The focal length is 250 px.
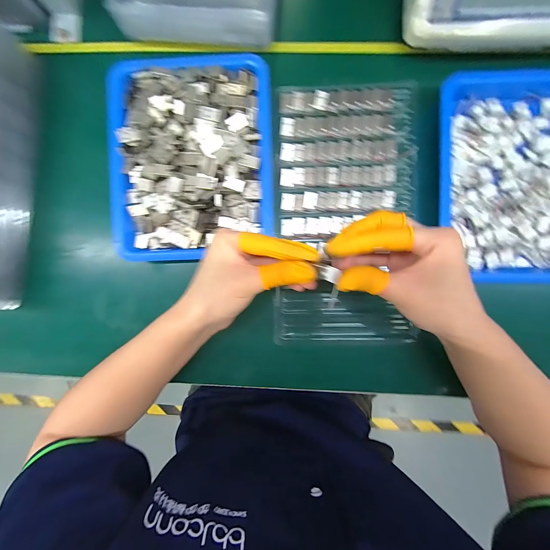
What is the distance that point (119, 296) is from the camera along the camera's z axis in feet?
1.002

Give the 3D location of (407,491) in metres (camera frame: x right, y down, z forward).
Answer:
(0.128, 0.210, 0.242)

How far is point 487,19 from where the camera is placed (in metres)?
0.247

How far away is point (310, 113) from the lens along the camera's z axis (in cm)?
28.1

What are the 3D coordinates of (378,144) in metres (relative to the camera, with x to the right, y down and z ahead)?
(0.116, -0.146, 0.278)

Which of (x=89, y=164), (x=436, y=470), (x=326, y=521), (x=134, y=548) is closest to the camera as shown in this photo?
(x=134, y=548)

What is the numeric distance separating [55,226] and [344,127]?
1.257 feet

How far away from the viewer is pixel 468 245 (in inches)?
10.57

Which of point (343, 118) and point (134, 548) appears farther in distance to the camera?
point (343, 118)

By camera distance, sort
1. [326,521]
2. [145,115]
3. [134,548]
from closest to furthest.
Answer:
[134,548], [326,521], [145,115]

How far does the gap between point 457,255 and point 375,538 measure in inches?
8.79

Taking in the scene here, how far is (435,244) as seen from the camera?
174 mm

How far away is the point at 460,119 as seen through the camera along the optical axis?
26.9 cm

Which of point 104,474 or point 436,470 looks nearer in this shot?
point 104,474

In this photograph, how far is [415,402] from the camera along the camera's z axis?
1.069 m

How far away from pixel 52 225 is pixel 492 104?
0.544 metres

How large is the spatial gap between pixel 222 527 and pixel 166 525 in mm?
41

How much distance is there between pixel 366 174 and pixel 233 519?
34.5 centimetres

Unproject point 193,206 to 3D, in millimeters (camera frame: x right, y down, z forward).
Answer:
(-86, -72, 262)

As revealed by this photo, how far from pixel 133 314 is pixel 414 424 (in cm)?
120.5

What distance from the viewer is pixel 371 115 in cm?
27.8

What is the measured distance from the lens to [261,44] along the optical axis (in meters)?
0.282

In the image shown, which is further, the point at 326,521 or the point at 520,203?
the point at 520,203
